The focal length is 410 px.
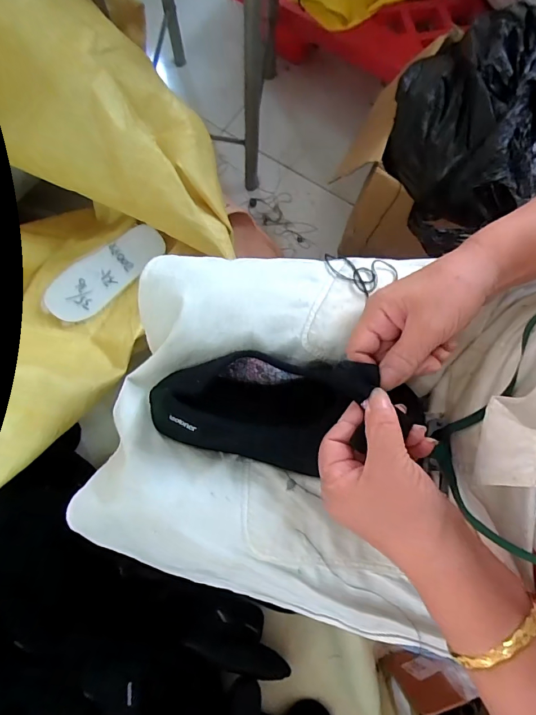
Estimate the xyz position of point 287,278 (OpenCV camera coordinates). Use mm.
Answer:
(18, -71, 370)

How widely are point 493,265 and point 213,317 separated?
21.6 centimetres

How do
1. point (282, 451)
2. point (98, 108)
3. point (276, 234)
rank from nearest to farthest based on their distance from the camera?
point (282, 451) → point (98, 108) → point (276, 234)

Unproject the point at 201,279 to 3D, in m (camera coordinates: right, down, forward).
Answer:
(-0.058, -0.068, 0.359)

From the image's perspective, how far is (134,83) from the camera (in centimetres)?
53.8

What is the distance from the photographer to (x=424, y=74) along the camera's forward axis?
0.598m

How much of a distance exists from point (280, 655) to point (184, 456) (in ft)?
1.677

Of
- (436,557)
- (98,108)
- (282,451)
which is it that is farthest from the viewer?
(98,108)

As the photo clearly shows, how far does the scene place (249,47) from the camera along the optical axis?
64.5cm

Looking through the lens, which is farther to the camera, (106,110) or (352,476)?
(106,110)

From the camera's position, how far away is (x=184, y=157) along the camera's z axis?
573mm

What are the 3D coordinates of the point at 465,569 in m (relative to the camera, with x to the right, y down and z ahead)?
(0.112, 0.121, 0.235)

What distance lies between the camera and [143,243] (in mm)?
637

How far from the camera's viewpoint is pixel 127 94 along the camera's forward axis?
0.535m

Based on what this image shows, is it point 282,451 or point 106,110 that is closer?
point 282,451

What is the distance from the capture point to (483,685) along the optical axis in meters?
0.225

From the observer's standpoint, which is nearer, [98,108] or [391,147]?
[98,108]

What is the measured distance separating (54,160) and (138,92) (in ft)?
0.463

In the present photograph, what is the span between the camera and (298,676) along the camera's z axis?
0.667 metres

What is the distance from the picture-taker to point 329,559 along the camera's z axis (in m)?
0.324

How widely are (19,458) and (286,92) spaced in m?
0.988

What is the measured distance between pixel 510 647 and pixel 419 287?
0.221m

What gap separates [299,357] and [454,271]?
0.455 ft
